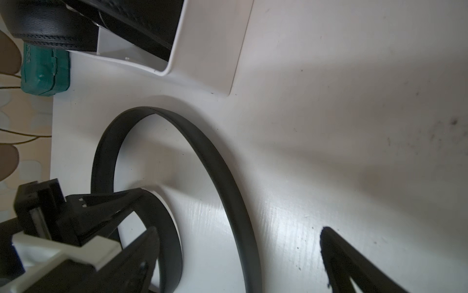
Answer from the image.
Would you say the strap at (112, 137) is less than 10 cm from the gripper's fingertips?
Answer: Nope
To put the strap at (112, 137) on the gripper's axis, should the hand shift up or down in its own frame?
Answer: Down
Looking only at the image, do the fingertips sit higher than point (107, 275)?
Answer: Yep
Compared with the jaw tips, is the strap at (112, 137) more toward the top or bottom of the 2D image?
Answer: Top
